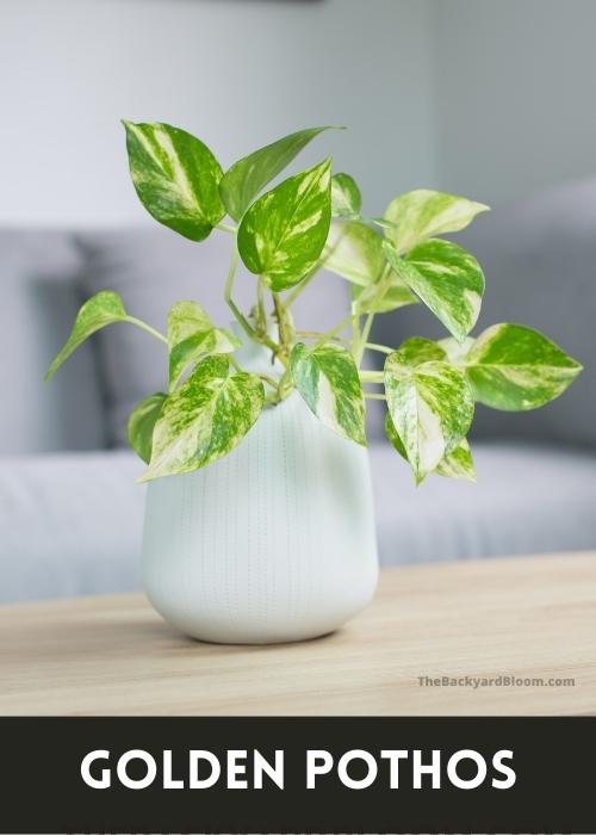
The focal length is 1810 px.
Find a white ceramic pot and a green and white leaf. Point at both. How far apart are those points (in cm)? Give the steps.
White ceramic pot: pixel (265, 536), depth ≈ 109.0 cm
Green and white leaf: pixel (287, 228), depth ≈ 104.2 cm
Offset across the image ≈ 18.1 cm
Depth offset = 109.0 - 104.2 = 4.8 cm
Distance = √(offset across the image² + depth offset²) = √(18.1² + 4.8²) = 18.7 cm
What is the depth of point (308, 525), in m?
1.097
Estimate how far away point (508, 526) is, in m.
1.929
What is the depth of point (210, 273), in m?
2.454
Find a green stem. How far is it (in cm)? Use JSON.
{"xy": [231, 301], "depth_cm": 108.0}
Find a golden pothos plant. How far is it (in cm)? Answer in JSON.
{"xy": [320, 358], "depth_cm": 105.1}
